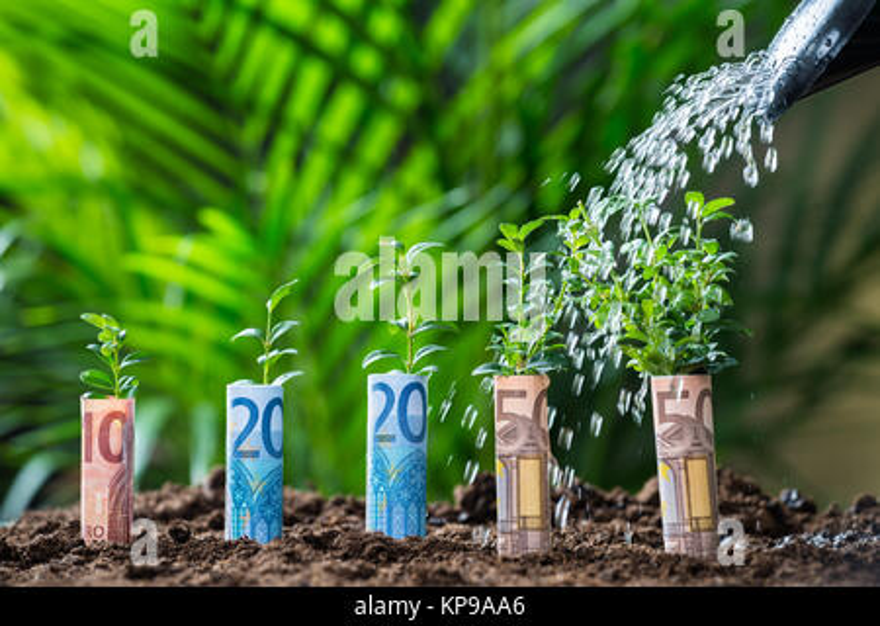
In the real scene, the plant stem at column 409, row 327 and the rolled banknote at column 687, row 462 are separated by 0.139 m, point to point.
In this image, the depth of the rolled 10 euro banknote at column 108, row 468 is roughly 0.670 m.
From the viewpoint of this photo, the plant stem at column 409, row 327 is 0.675 m away.
The camera sees the small plant with leaves at column 656, row 282 at a depth of 0.637 m.
In camera coordinates, pixel column 204, row 499 has a depth of 0.804 m.
A straight line from the rolled 10 euro banknote at column 108, row 468 to the small plant with leaves at column 656, row 282 would be 0.256 m long.
Pixel column 104, row 509 and pixel column 204, row 499 are 0.136 m apart.
From the look of it, the rolled banknote at column 687, row 462 is 0.624 m from the camera.
